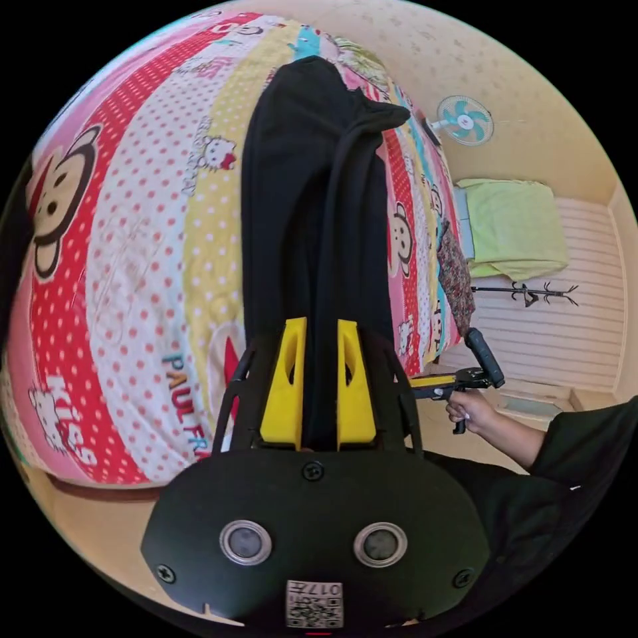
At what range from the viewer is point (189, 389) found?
164 millimetres

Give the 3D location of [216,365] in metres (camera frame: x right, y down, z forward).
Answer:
(-0.114, 0.043, 0.186)

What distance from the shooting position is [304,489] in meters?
0.041

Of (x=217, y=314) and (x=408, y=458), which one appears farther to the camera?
(x=217, y=314)

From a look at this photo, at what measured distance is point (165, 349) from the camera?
0.150 meters

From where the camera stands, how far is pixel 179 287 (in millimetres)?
157

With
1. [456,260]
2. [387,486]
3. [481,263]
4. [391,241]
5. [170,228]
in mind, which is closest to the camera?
[387,486]

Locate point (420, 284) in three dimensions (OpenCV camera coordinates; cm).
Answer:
(29.3, -12.2, 50.1)

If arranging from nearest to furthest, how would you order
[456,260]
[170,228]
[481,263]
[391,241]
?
[170,228]
[391,241]
[456,260]
[481,263]

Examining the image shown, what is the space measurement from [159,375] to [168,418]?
49 millimetres

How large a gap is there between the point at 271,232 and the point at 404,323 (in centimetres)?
36.7

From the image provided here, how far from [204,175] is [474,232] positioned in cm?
193.4

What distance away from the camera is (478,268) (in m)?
1.323

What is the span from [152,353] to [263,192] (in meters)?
0.219

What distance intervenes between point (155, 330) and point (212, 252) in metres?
0.100

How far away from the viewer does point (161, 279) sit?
14.3 centimetres

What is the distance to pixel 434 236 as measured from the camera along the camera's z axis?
567 mm

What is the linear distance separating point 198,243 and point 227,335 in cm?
10.6

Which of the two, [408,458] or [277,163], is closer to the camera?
[408,458]

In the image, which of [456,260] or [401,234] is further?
[456,260]

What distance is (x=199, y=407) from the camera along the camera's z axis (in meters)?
0.170

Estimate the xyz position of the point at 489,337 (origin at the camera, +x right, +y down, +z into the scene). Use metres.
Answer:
(1.800, 0.126, 1.517)

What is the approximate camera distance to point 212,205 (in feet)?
0.537
